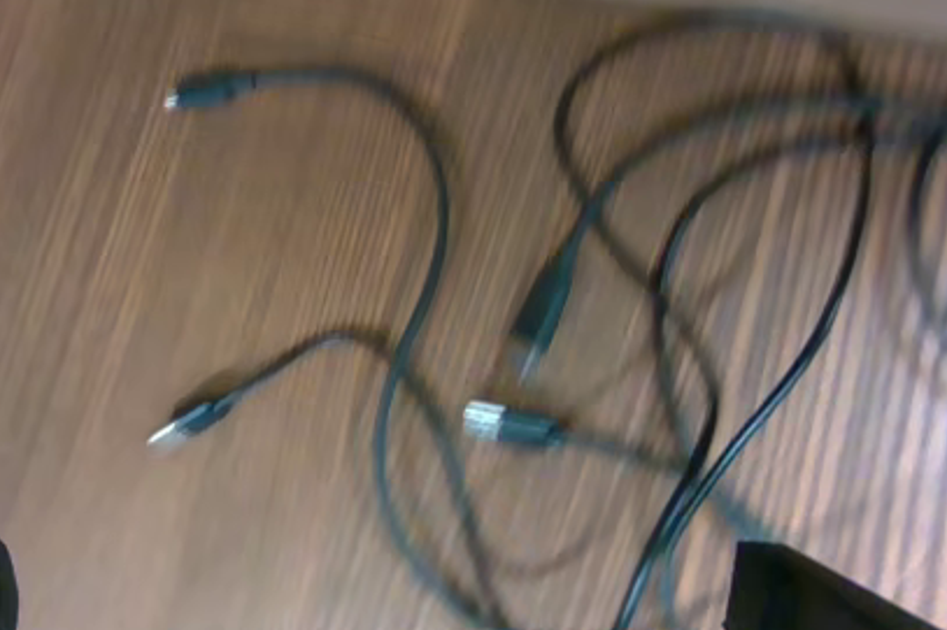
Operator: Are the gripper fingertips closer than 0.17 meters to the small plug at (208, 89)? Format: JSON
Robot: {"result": false}
